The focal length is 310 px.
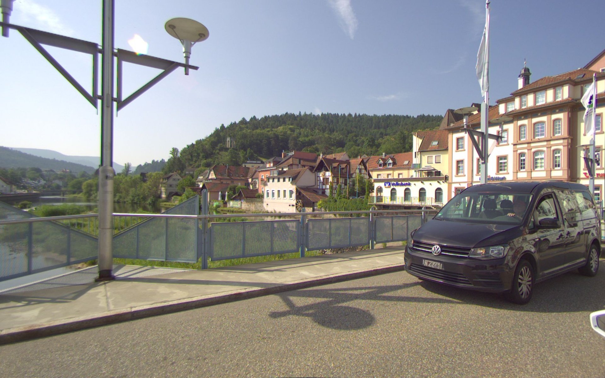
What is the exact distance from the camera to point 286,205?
7036 centimetres

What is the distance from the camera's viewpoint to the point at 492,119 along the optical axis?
12.9 metres

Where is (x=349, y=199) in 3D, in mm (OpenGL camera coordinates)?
(8106, -1422, -55914)

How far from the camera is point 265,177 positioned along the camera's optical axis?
252ft

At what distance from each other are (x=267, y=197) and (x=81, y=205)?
3743 centimetres

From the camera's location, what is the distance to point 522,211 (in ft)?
19.1

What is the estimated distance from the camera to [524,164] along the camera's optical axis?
3349 centimetres

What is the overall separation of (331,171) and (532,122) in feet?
129

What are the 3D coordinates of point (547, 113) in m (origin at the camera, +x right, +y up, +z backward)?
(24.78, 7.60, -31.69)

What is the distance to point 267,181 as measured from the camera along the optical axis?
76074 millimetres

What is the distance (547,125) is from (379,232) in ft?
109

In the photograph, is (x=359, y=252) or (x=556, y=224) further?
(x=359, y=252)

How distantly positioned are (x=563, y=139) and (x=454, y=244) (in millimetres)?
34861

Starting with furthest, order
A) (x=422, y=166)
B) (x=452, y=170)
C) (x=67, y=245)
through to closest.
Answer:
(x=422, y=166) > (x=452, y=170) > (x=67, y=245)

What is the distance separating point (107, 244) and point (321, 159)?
6605cm

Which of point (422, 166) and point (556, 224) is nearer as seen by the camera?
point (556, 224)

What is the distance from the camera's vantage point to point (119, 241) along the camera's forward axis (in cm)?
628

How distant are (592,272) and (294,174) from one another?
64407mm

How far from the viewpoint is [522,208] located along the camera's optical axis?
579cm

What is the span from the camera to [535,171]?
32.5 m

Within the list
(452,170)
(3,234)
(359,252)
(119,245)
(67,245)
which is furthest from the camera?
(452,170)

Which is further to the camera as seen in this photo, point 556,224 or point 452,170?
point 452,170

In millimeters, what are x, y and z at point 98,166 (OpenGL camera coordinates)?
(-3358, 392, -5048)
